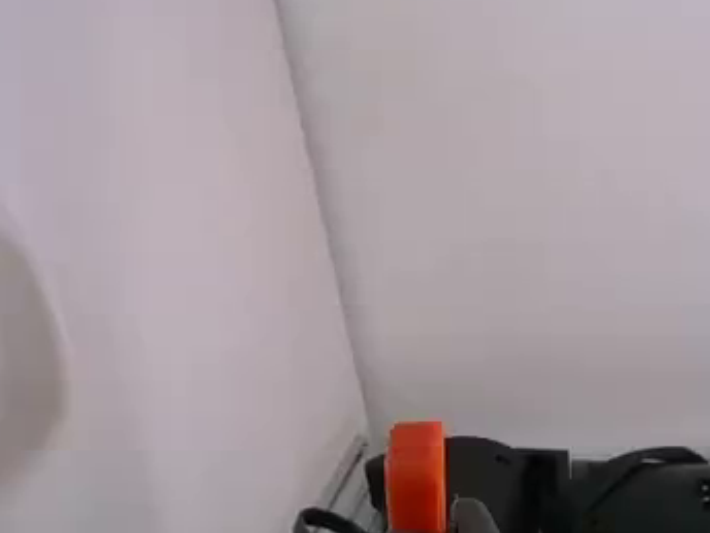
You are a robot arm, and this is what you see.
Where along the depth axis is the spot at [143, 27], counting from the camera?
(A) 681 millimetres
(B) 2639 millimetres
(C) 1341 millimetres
(A)
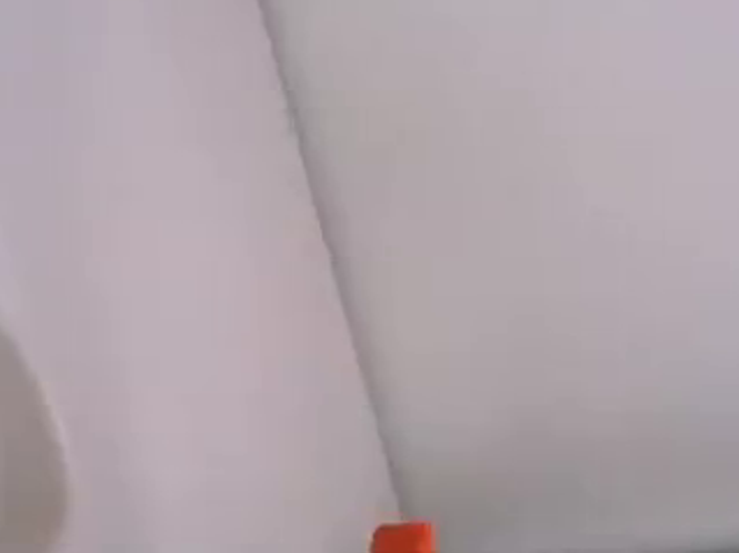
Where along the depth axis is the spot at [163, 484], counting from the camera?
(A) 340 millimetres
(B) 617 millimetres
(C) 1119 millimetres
(B)
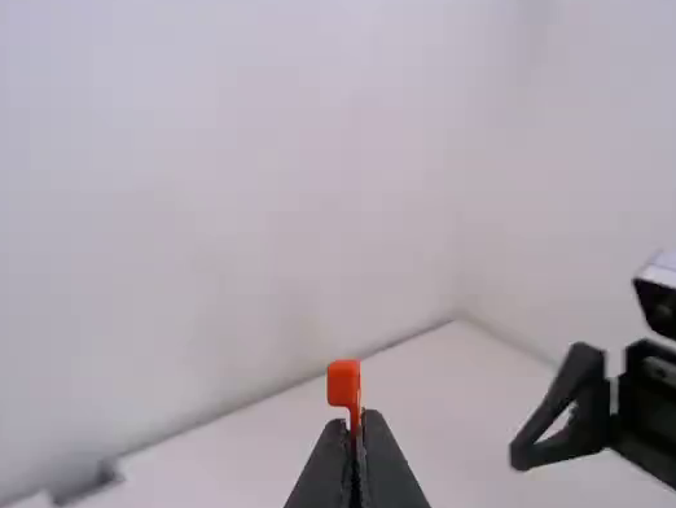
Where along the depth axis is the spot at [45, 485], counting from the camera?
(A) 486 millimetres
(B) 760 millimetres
(A)
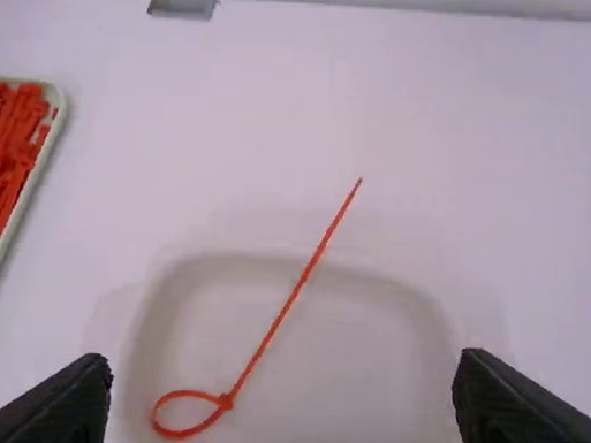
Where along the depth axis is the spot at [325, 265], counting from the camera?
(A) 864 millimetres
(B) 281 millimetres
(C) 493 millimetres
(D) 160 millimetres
(B)
